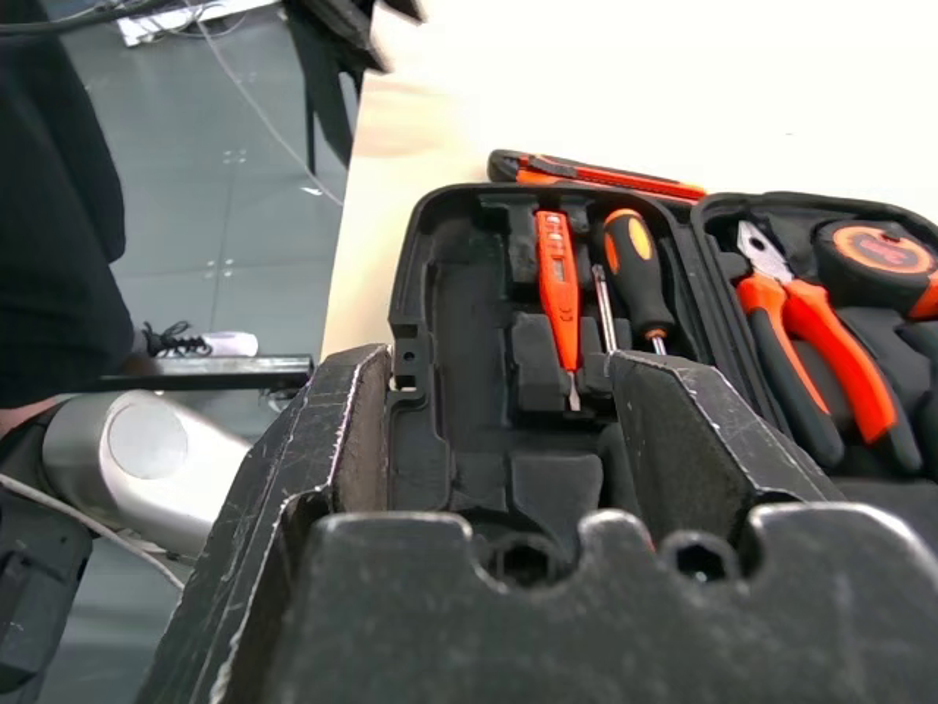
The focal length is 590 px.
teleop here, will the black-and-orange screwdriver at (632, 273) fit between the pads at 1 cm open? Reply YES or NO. NO.
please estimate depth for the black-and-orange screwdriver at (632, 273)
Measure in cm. Around 28.3 cm.
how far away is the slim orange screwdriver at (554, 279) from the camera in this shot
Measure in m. Around 0.279 m.
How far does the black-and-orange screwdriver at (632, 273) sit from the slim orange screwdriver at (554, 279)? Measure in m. Around 0.039 m.
